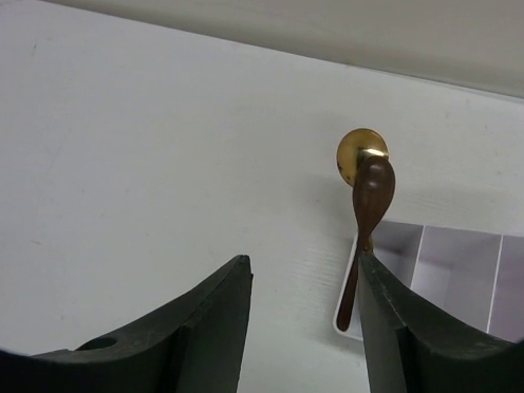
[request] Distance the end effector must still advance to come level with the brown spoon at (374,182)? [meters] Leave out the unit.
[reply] 0.133
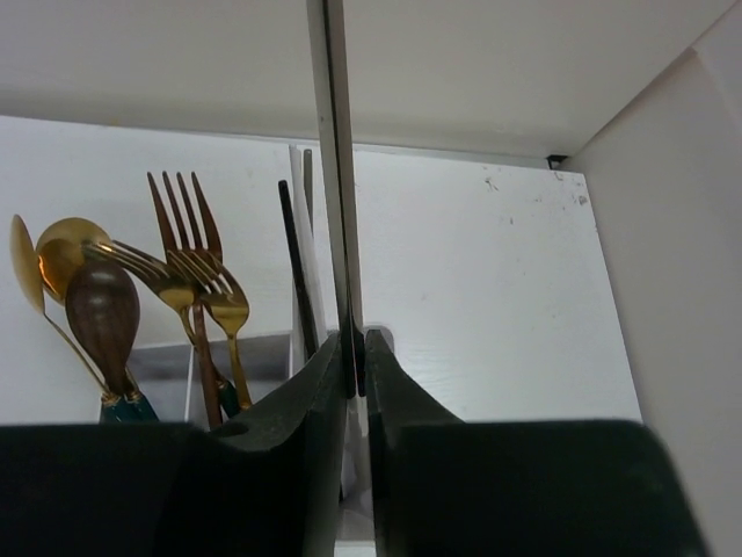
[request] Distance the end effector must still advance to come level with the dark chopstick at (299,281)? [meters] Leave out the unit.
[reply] 0.042
